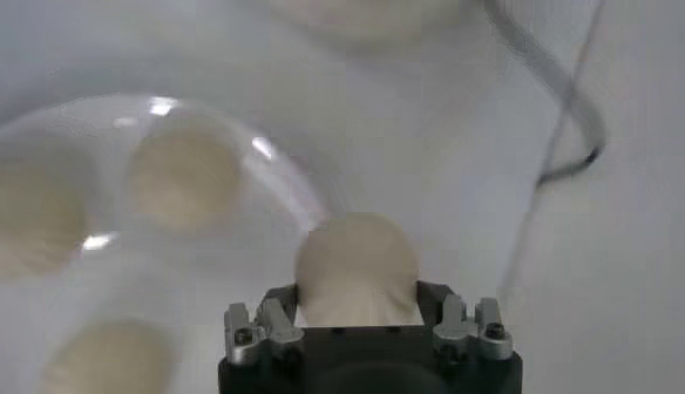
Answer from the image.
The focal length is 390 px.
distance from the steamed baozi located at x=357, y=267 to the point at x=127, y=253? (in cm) 20.7
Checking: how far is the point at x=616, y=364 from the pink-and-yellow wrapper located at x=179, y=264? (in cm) Not in the image.
